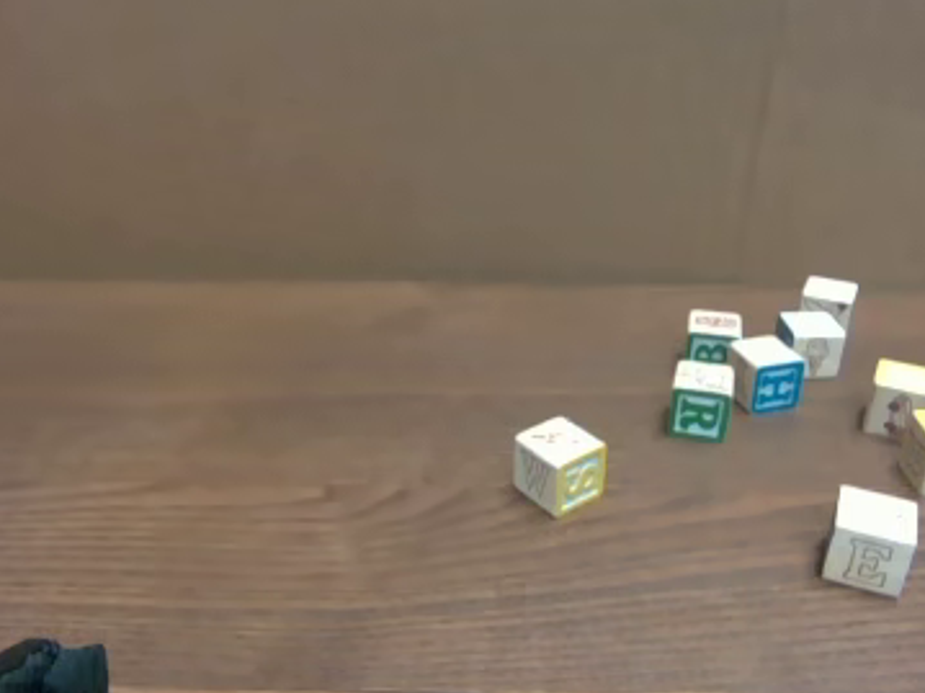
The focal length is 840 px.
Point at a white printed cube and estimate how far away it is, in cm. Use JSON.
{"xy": [877, 519], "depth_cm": 33.6}
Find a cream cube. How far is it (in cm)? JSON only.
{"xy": [905, 382], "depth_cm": 43.1}
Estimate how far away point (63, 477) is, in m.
0.413
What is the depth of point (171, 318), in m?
0.574
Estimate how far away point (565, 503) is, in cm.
38.5
